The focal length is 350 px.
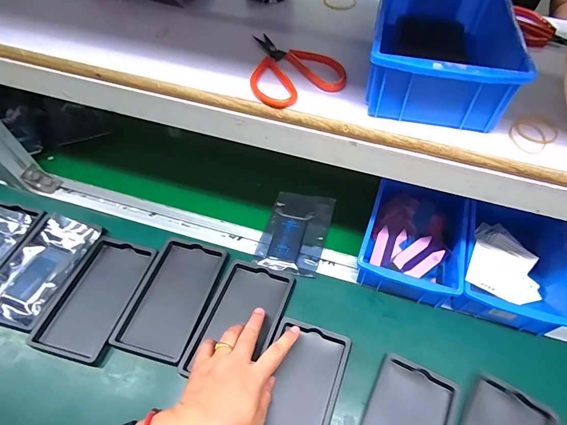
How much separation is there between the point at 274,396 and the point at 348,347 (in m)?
0.104

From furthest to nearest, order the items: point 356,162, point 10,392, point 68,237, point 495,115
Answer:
point 68,237 > point 10,392 > point 356,162 > point 495,115

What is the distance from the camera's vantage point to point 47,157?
0.622 m

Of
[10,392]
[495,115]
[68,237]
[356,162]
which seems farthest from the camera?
[68,237]

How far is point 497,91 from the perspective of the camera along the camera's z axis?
0.934 feet

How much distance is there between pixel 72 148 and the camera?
2.112 feet

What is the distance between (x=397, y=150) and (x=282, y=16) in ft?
0.899

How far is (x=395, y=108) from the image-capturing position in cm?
32.1

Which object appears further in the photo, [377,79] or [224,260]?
[224,260]

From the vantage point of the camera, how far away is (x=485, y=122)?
310mm

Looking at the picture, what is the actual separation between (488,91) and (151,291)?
1.460 ft

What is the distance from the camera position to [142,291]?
46.8cm

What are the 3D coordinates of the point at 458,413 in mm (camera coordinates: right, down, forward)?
(199, 230, 364)

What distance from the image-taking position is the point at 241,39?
0.485 m

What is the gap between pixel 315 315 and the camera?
1.465 ft

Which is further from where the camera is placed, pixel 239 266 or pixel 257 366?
pixel 239 266

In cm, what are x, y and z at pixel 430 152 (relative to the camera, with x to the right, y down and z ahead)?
(13.9, -5.5, 32.0)

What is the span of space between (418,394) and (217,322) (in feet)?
0.851

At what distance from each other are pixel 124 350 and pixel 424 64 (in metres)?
0.443

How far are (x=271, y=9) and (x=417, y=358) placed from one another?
0.489 metres

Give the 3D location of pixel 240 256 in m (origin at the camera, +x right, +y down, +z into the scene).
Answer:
(-0.058, 0.063, 0.491)

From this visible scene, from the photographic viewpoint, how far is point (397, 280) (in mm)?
417

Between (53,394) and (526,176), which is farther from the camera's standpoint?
(53,394)
